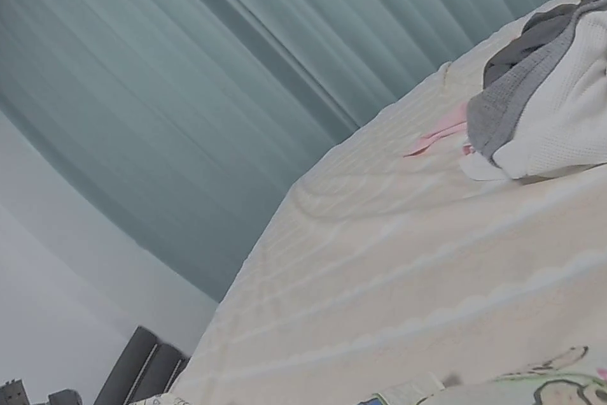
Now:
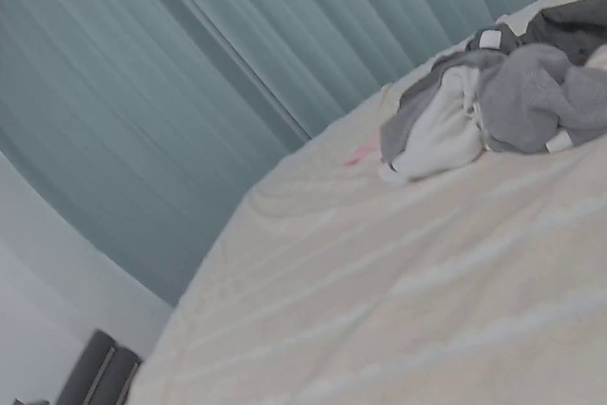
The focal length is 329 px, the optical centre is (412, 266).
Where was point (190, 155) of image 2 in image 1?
[231, 149]
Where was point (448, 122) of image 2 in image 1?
[586, 95]
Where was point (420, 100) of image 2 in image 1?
[539, 62]
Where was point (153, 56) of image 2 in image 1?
[187, 46]
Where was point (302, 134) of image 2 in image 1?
[350, 123]
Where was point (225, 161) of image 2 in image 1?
[268, 155]
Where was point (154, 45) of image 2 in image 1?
[187, 35]
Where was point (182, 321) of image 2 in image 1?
[216, 340]
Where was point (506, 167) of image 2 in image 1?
out of view
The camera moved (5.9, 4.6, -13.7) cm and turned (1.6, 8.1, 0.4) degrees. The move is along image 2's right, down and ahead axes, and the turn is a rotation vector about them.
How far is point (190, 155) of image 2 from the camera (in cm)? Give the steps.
In image 1: (231, 149)
Lens distortion: too large to triangulate
Depth by eye ~ 144.8 cm
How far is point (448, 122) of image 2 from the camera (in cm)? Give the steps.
In image 1: (586, 95)
Lens distortion: too large to triangulate
Depth by eye ~ 37.9 cm
